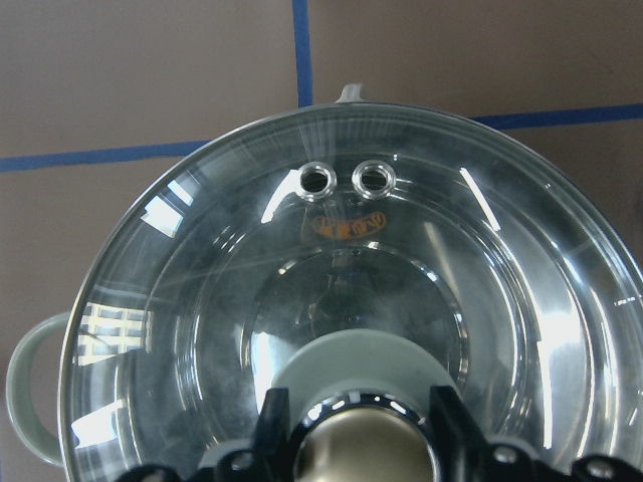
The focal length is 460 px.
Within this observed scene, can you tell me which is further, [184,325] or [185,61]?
[185,61]

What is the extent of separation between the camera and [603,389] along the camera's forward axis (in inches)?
7.39

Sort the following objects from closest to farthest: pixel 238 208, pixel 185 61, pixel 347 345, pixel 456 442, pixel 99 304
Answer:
pixel 456 442
pixel 347 345
pixel 99 304
pixel 238 208
pixel 185 61

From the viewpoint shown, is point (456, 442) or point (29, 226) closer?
point (456, 442)

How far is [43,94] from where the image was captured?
1.068ft

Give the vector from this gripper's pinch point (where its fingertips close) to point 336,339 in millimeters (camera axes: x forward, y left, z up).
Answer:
(2, 8, 25)

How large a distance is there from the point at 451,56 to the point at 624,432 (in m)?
0.24

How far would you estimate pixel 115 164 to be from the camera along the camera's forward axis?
0.32m

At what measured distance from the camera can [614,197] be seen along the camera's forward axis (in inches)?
12.09

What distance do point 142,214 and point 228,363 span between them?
0.10 meters

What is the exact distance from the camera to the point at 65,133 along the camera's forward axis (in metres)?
0.33

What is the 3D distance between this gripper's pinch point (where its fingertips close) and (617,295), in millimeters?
109

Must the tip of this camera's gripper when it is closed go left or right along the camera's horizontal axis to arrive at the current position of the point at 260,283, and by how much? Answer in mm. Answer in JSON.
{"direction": "left", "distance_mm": 49}

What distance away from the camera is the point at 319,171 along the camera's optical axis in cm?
23.5

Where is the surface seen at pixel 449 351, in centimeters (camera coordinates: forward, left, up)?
(26.5, -7.0, -6.5)

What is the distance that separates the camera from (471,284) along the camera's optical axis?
0.26 m

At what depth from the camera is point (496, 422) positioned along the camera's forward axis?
0.25m

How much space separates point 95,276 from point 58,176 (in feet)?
0.53

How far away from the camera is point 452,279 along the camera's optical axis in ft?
0.85

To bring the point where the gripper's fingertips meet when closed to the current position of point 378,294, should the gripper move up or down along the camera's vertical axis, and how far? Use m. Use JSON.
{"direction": "up", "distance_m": 0.027}

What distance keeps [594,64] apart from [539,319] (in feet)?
0.61

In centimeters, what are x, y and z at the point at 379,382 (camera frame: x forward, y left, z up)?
(15.0, -1.7, -4.6)

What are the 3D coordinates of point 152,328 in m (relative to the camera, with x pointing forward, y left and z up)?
(0.231, 0.087, -0.045)

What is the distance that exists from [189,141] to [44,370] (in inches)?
7.53

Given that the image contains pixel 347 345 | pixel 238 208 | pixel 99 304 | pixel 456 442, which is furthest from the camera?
pixel 238 208

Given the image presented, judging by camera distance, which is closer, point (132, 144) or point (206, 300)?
point (206, 300)

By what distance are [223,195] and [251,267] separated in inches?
1.93
